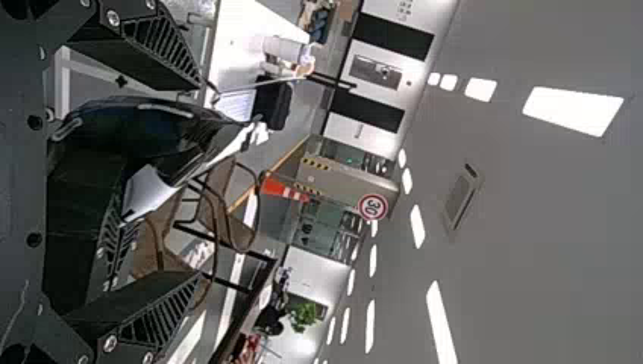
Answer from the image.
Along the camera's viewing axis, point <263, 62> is 4.6 ft out.
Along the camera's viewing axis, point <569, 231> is 7.1 ft out.
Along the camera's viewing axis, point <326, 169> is 27.2 ft out.
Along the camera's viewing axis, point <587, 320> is 6.0 ft out.
